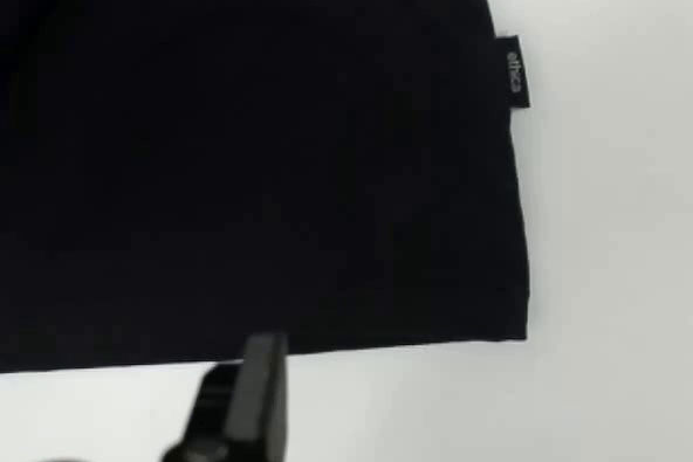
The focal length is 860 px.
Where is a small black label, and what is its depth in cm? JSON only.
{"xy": [509, 42], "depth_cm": 29.1}
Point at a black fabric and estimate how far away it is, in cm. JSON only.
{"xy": [56, 103], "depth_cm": 33.2}
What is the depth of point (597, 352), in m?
0.33
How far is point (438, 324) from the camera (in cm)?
33.6
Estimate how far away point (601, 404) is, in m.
0.34
